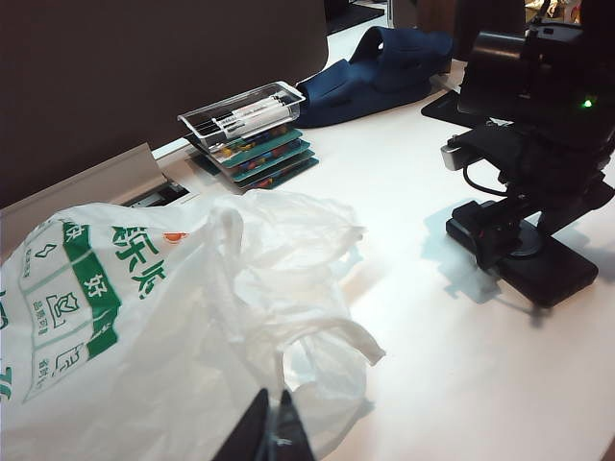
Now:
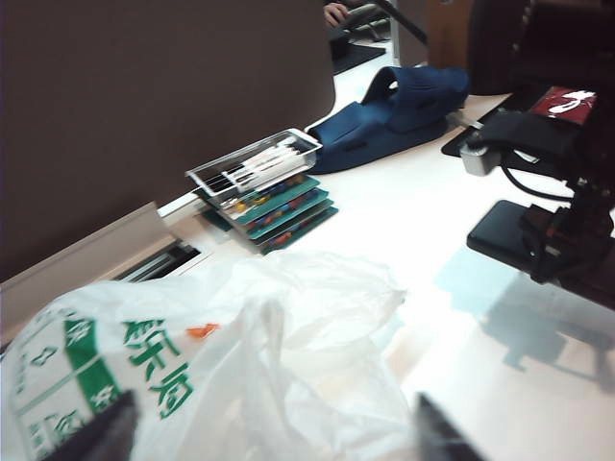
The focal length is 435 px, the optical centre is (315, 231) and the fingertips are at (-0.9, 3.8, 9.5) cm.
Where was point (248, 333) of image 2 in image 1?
[210, 232]
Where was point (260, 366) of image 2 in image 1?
[217, 255]
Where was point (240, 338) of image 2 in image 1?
[204, 239]
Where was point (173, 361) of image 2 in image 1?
[152, 258]
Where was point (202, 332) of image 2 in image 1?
[176, 237]
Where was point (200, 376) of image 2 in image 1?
[171, 268]
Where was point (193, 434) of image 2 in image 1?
[164, 306]
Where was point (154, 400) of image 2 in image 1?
[135, 286]
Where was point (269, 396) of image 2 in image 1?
[223, 277]
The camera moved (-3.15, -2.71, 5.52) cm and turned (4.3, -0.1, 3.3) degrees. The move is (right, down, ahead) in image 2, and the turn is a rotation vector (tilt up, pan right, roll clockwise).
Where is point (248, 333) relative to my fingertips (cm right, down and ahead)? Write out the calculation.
Match in image 1: (210, 232)
Lens distortion: small
With the camera's turn undone = (210, 232) rotated by (-4.3, 0.1, -3.3) degrees = (212, 271)
Parallax in y = 271 − 333 = -62 px
Pixels from centre = 271 − 231 = 40 px
Depth = (focal length × move down − pixels from centre × move ahead) / parallax = (435 × (-2.71) − 40 × 5.52) / (-62) = (-1178.85 − 220.8) / (-62) = -1399.65 / (-62) = 22.6 cm
Right of the camera = (x − centre x) × depth / focal length = (248 − 315) × 22.6 / 435 = -3.5 cm
Down from the camera = (y − centre y) × depth / focal length = (333 − 231) × 22.6 / 435 = 5.3 cm
From the fingertips = (right, down, depth) − fingertips = (-3.5, 5.3, 22.6) − (-0.9, 3.8, 9.5) = (-2.6, 1.5, 13.1) cm
If I closed now, would that point be between the fingertips? no
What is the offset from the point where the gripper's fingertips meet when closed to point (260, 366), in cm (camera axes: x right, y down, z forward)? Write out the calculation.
Match in image 1: (217, 255)
Lens distortion: small
With the camera's turn undone = (217, 255) rotated by (-4.3, 0.1, -3.3) degrees = (220, 294)
Parallax in y = 294 − 366 = -72 px
Pixels from centre = 294 − 231 = 63 px
Depth = (focal length × move down − pixels from centre × move ahead) / parallax = (435 × (-2.71) − 63 × 5.52) / (-72) = (-1178.85 − 347.76) / (-72) = -1526.61 / (-72) = 21.2 cm
Right of the camera = (x − centre x) × depth / focal length = (260 − 315) × 21.2 / 435 = -2.7 cm
Down from the camera = (y − centre y) × depth / focal length = (366 − 231) × 21.2 / 435 = 6.6 cm
From the fingertips = (right, down, depth) − fingertips = (-2.7, 6.6, 21.2) − (-0.9, 3.8, 9.5) = (-1.8, 2.8, 11.7) cm
If I closed now, would that point be between the fingertips? no
